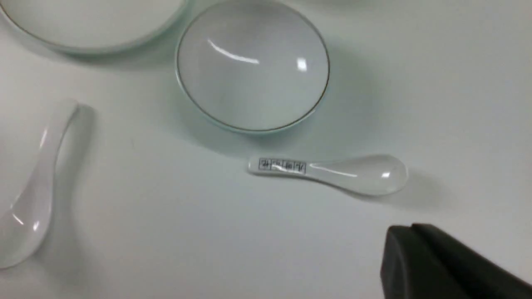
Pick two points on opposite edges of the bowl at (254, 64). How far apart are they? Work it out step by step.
True span ≈ 14.3 cm
Edge pixels: (175, 66), (329, 66)
Apparent span = 329 - 175 = 154 px
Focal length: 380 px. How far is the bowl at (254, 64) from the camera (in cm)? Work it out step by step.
Distance = focal length * true span / apparent span = 380 * 14.3 / 154 = 35.3 cm
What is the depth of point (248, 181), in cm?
33.4
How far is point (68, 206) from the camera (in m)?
0.31
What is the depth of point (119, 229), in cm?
31.1
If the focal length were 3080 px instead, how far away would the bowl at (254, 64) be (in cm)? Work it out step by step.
Distance = focal length * true span / apparent span = 3080 * 14.3 / 154 = 286.0 cm
